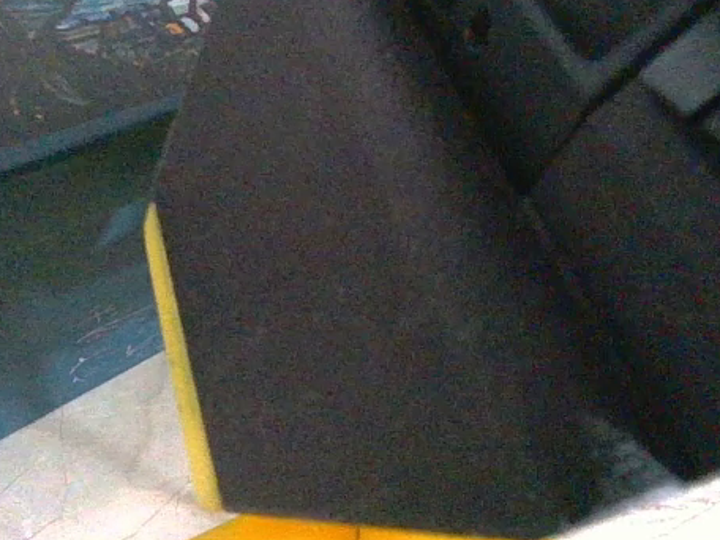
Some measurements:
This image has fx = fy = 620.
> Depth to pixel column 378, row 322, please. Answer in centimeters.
Roughly 4 centimeters from the viewpoint.
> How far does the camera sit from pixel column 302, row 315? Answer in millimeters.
Pixel column 302, row 315 sits about 49 millimeters away.
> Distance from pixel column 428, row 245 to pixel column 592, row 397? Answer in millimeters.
I get 14 millimeters.
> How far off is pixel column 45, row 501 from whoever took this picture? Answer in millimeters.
About 119 millimeters.
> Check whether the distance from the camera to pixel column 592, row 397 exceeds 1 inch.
yep
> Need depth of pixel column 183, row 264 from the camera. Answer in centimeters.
It's roughly 6 centimeters from the lens.
